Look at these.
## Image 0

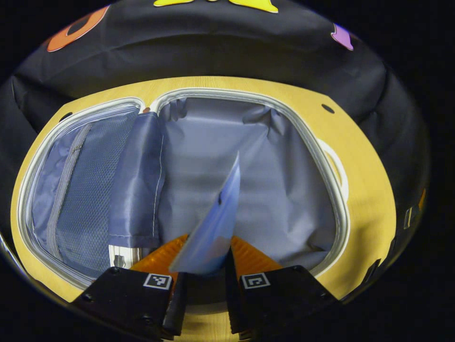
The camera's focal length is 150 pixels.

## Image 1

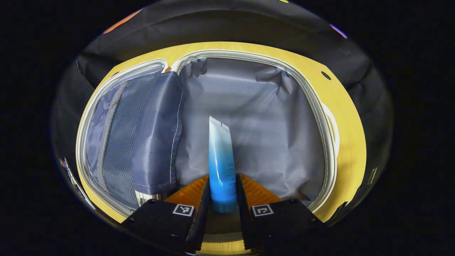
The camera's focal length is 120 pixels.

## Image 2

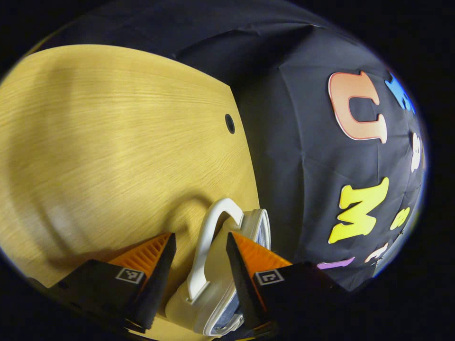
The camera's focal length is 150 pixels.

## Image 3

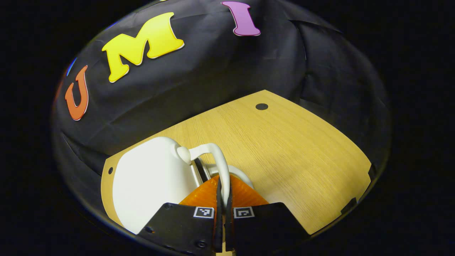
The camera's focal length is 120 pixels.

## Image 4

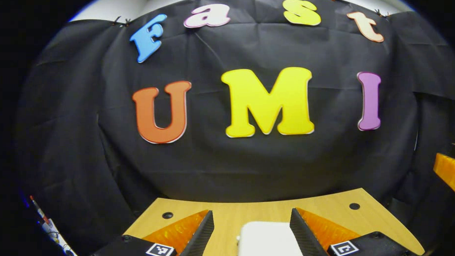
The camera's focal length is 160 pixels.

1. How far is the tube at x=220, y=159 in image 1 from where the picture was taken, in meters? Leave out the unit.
0.111
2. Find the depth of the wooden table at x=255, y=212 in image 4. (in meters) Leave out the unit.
0.518
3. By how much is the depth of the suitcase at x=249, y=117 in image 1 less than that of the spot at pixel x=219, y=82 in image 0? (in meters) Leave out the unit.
0.176
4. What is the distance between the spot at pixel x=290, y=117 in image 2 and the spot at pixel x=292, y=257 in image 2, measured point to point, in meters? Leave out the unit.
0.725
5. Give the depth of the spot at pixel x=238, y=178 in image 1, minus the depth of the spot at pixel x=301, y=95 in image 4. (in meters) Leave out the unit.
-0.361
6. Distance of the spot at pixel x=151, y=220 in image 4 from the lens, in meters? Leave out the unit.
0.471
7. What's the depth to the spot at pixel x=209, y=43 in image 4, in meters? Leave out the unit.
0.549
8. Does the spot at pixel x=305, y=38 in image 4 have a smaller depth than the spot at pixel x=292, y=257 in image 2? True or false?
true
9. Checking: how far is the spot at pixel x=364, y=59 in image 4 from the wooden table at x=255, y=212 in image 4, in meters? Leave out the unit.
0.862
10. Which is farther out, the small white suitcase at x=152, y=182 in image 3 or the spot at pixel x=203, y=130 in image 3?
spot at pixel x=203, y=130 in image 3
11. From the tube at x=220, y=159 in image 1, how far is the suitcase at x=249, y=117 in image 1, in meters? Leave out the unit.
0.085
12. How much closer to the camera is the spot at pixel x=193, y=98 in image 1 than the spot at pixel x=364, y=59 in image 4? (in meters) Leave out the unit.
0.243
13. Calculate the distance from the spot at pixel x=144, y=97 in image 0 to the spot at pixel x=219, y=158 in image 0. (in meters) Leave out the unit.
0.254
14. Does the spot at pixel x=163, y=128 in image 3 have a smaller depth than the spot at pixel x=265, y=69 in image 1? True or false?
false
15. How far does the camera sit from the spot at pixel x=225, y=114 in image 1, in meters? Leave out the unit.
0.160
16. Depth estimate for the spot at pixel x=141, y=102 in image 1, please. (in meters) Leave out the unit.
0.114
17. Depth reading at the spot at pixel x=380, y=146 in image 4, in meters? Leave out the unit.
0.421
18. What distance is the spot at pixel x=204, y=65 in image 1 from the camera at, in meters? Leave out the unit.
0.155
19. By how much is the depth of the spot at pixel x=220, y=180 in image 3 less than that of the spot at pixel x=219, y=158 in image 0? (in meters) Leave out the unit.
0.077
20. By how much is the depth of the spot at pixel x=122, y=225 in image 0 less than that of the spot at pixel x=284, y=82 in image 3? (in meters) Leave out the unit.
0.401
